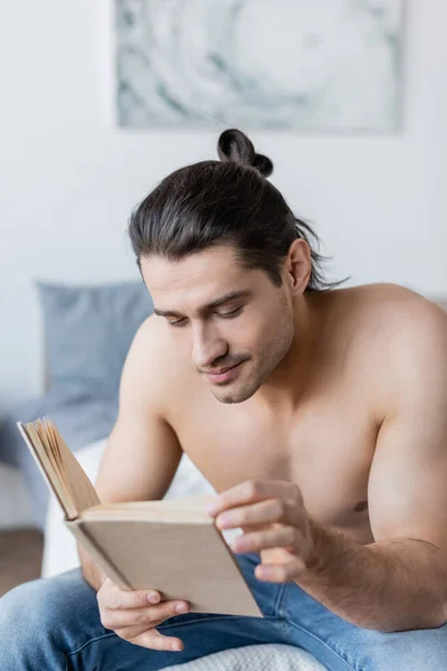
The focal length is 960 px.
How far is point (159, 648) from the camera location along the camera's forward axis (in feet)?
3.81

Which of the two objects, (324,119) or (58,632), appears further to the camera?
(324,119)

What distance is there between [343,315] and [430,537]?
1.23 feet

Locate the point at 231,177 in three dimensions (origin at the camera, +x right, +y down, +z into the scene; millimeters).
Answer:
(12, -217, 1318)

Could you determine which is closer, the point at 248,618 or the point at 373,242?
the point at 248,618

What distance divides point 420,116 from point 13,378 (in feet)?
5.06

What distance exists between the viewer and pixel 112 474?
1497mm

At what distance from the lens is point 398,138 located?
308 centimetres

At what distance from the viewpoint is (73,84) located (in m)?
2.93

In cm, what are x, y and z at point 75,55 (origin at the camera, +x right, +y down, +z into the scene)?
(-45, -85, 291)

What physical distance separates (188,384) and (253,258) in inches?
11.8

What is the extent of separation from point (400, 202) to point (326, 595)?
219 centimetres

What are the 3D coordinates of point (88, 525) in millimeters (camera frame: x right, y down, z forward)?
(-132, 185, 940)

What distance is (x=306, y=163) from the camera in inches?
121

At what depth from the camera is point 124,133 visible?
2.97 metres

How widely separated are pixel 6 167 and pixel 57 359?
61cm

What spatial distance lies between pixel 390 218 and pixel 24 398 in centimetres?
131

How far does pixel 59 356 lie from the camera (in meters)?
2.85

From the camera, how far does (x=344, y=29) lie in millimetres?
2986

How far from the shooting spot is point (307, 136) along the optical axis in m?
3.04
